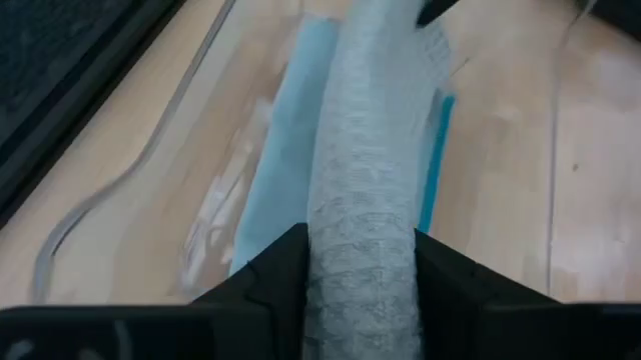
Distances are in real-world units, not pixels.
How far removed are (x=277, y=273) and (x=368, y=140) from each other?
0.170 ft

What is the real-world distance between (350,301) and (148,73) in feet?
0.642

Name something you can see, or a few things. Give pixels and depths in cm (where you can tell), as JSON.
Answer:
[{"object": "light blue towel", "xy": [278, 171]}, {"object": "folded grey waffle-weave towel", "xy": [363, 190], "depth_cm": 9.3}]

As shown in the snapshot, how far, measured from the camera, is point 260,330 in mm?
51

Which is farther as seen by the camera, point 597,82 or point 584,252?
point 597,82

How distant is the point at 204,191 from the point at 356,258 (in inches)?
5.28

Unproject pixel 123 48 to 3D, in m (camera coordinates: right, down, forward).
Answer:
(-0.119, -0.080, 0.192)

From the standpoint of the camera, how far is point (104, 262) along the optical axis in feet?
0.553

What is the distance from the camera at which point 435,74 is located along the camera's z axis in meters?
0.199

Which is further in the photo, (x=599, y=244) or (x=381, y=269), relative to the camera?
(x=599, y=244)

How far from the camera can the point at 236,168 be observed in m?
0.200

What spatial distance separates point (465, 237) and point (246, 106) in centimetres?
17.4

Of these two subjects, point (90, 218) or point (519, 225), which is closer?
point (90, 218)

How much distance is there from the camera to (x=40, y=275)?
6.31 inches

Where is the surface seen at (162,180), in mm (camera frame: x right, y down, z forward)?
(-93, -1, 187)

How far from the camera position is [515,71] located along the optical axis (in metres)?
0.284

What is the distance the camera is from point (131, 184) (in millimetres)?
183

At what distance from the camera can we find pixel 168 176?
18.9 centimetres
